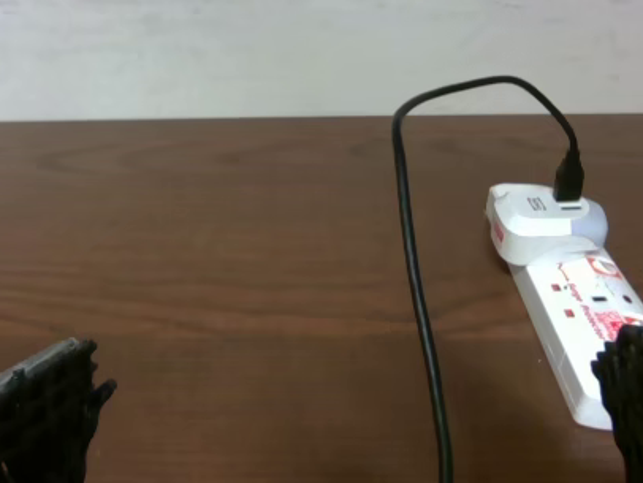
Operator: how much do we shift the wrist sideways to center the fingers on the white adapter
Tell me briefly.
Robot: Approximately 0.145 m right.
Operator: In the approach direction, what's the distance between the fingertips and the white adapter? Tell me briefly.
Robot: Still 0.179 m.
